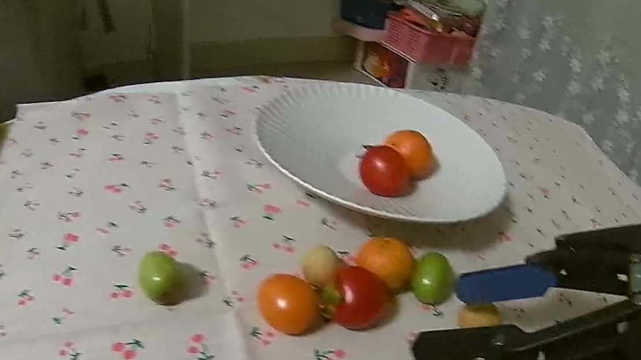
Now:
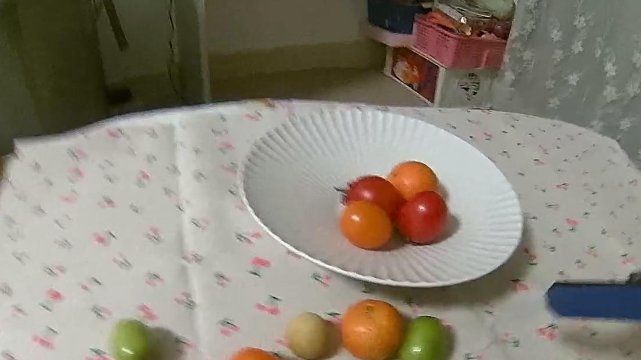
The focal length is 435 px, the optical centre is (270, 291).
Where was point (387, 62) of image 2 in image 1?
[358, 57]
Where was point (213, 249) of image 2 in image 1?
[227, 197]
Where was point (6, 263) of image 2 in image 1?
[17, 211]
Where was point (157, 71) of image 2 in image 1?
[135, 58]
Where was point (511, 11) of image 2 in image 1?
[481, 11]
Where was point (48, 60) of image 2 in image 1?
[52, 29]
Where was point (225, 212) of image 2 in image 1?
[235, 166]
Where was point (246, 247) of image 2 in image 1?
[257, 196]
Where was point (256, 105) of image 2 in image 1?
[251, 80]
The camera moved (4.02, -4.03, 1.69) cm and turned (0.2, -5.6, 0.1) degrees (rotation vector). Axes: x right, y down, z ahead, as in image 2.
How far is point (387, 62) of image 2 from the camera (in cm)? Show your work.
Match in image 1: (358, 57)
Lens distortion: too large to triangulate
Depth by eye ~ 132.0 cm
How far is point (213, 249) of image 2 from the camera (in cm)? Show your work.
Match in image 1: (227, 197)
Lens distortion: small
Without the rotation = (227, 197) rotated by (-0.2, 5.6, -0.1) degrees = (270, 199)
Disparity in x = 270 - 213 = 57 px
Pixels from centre = 270 - 270 = 0 px
Depth = (focal length * move right - pixels from centre * move ahead) / disparity = (435 * 4.02 - 0 * 1.69) / 57 = (1748.7 - 0) / 57 = 1748.7 / 57 = 30.7 cm
